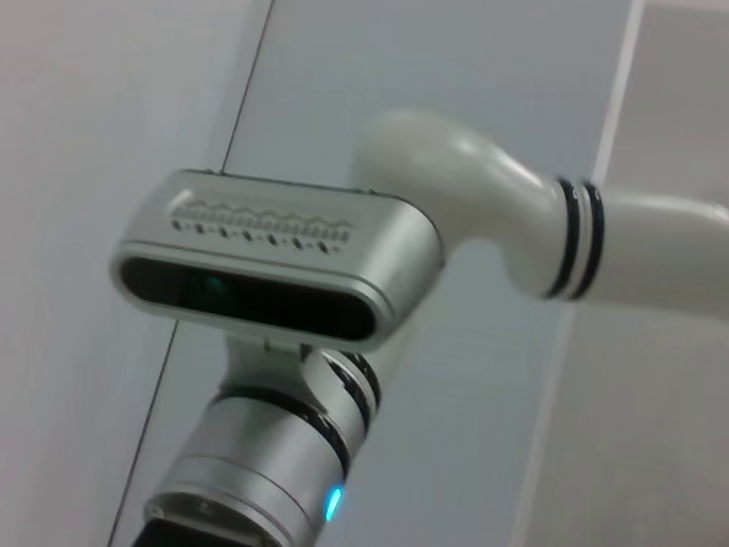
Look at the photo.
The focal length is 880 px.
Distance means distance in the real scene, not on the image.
<question>Tell me the distance between point <455, 259> and point <332, 41>. Round it.</question>
<answer>roughly 0.29 metres</answer>
<question>Distance from camera to point <332, 41>: does it exceed 2 metres?</question>
<answer>no</answer>
<question>Is point <113, 472> nearer to the point the photo was taken from than point <540, 544>?</question>
<answer>yes</answer>
<question>Give me the range from the camera to point <211, 120>. Round it.</question>
<answer>roughly 0.92 metres</answer>
<question>Depth estimate for point <625, 176>, please. Round it.</question>
<answer>roughly 1.87 metres</answer>
<question>Distance of point <455, 259> from the lens? Round it.</question>
<answer>roughly 0.87 metres</answer>
<question>Find the distance between point <165, 384> and the camera. Round it.</question>
<answer>roughly 0.90 metres</answer>
